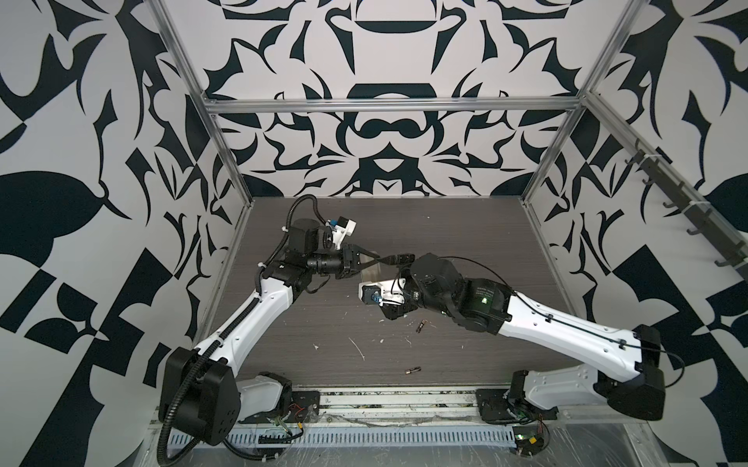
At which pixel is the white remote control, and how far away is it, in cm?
(373, 273), 71.0 cm
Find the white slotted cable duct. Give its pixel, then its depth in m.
(464, 436), 0.716 m
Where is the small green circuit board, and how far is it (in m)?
(529, 440), 0.715 m
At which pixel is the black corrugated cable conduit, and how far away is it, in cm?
(176, 404), 36.2 cm
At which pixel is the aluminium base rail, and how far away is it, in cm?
(362, 405), 76.6 cm
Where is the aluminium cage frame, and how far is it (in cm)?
(576, 103), 93.5 cm
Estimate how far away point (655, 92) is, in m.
0.711
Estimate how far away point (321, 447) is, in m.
0.702
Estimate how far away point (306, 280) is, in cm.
61.4
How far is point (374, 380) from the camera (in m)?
0.803
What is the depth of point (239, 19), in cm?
77.6
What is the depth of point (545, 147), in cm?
109.6
